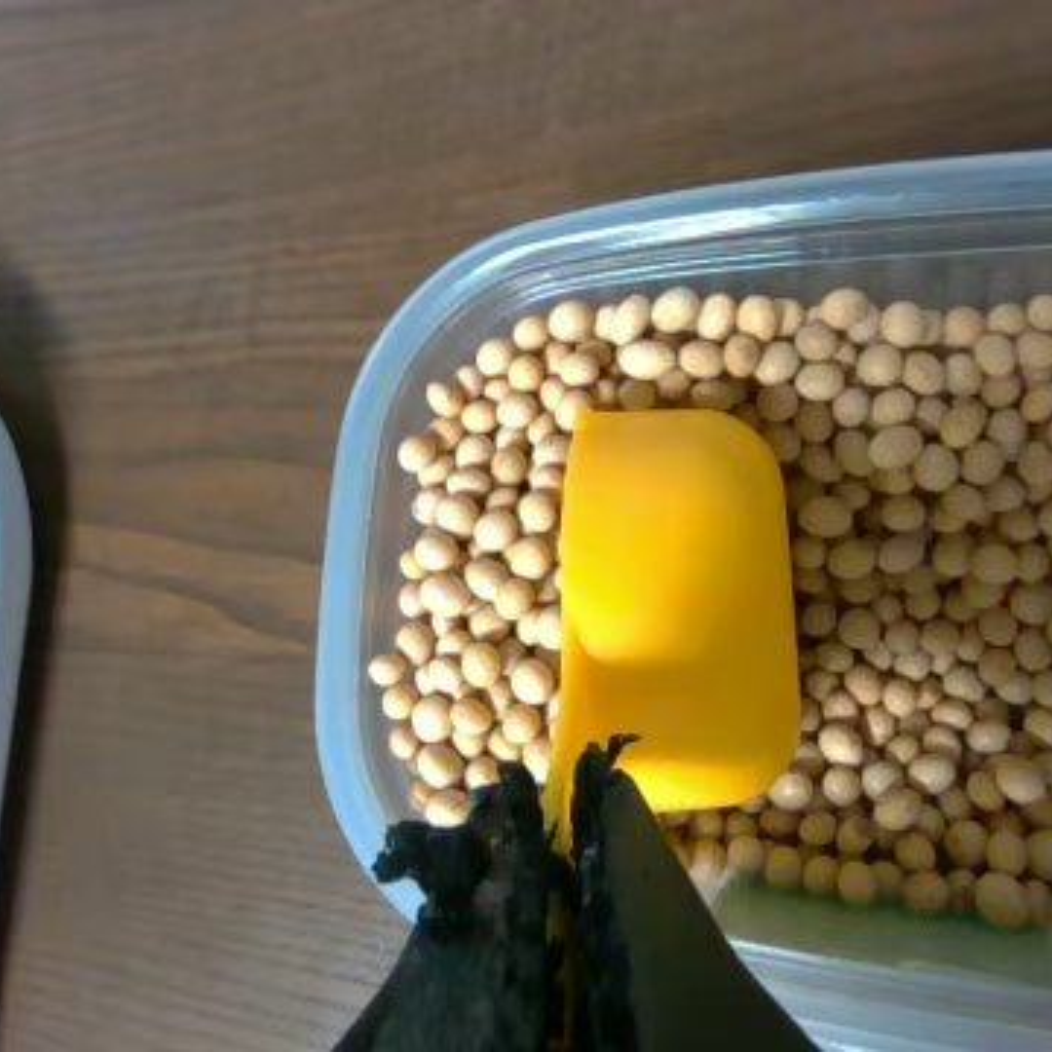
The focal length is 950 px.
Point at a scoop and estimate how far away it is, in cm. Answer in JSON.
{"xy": [679, 661], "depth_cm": 12.9}
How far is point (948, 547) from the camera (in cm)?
14.7
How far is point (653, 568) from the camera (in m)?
0.132
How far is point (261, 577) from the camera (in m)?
0.252
